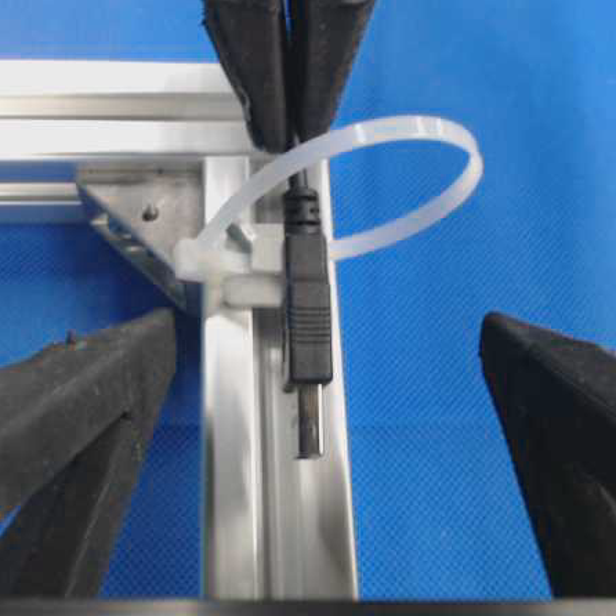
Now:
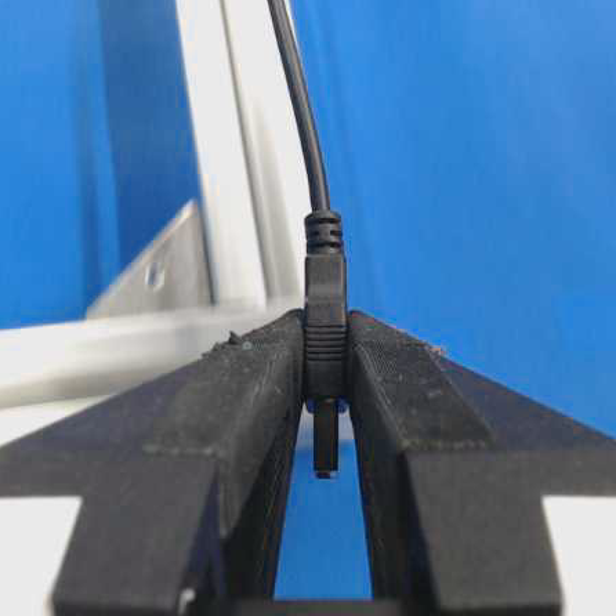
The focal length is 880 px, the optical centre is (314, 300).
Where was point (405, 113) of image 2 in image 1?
out of view
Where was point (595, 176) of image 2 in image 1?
out of view
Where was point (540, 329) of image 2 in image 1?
out of view
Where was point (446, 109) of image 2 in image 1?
out of view
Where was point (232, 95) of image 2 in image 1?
out of view
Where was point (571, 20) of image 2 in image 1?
out of view
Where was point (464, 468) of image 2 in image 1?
on the gripper
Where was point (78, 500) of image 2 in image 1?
out of view
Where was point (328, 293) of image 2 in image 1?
moved
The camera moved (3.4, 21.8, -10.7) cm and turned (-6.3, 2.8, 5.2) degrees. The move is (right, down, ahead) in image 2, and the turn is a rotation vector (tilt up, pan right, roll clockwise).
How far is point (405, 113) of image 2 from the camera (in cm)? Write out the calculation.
Match in image 1: out of view, so can't triangulate
Depth ≈ 26.4 cm
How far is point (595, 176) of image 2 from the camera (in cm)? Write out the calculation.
Match in image 1: out of view, so can't triangulate
Depth ≈ 26.3 cm
